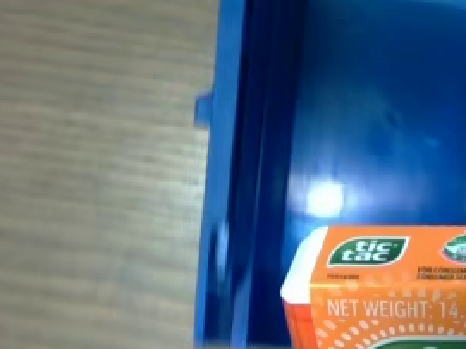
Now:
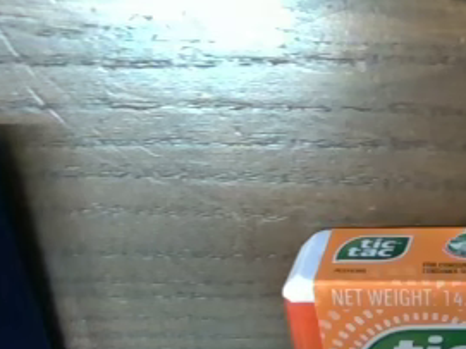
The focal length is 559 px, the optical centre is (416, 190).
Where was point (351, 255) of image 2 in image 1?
moved
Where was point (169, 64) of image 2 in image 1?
out of view
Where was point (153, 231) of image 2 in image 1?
out of view
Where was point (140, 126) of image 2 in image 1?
out of view
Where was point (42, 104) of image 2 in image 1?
out of view
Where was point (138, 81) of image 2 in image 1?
out of view
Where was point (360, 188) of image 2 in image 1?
out of view
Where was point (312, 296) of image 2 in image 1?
moved
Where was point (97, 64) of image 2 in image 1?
out of view
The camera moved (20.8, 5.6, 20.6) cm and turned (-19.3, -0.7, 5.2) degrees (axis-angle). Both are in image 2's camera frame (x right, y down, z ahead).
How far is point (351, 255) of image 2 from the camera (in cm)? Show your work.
In image 1: it moved, so can't triangulate
Depth ≈ 7.8 cm
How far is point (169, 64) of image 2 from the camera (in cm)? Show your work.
In image 1: out of view, so can't triangulate
Depth ≈ 7.6 cm
